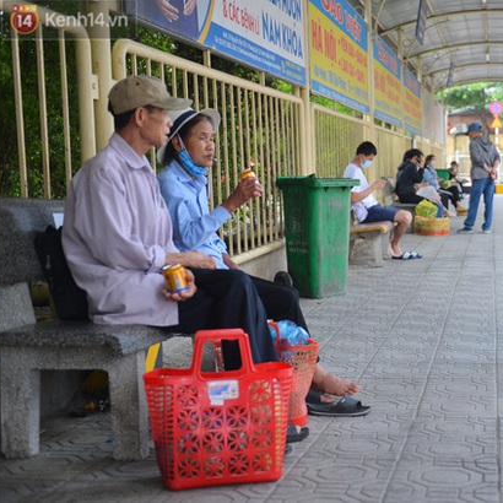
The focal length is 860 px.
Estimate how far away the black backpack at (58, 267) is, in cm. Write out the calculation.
Edge pixels: (47, 225), (78, 321)
Actual size ≈ 42.0 cm
Apparent size = √((78 - 47)² + (321 - 225)²) = 101 px
Distance = focal length × actual size / apparent size = 860 × 42.0 / 101 = 357.6 cm
